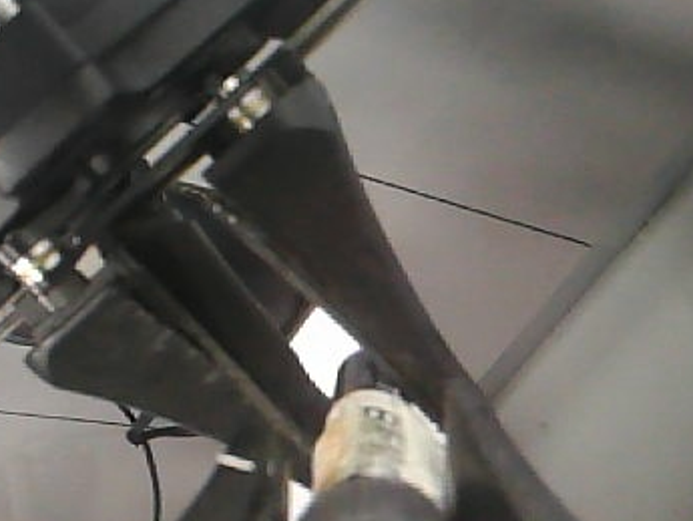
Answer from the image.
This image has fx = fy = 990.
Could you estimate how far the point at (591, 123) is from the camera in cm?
The distance between the lens and the point at (591, 123) is 102.3 cm.
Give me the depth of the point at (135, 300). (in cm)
In this image, the depth of the point at (135, 300) is roughly 15.9 cm.
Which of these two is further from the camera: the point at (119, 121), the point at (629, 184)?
In terms of distance to the camera, between the point at (119, 121) and the point at (629, 184) the larger belongs to the point at (629, 184).
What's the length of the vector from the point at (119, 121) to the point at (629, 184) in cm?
The segment joining the point at (119, 121) and the point at (629, 184) has a length of 103.5 cm.
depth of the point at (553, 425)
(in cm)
Measured from the camera, the point at (553, 425) is 127.2 cm away.
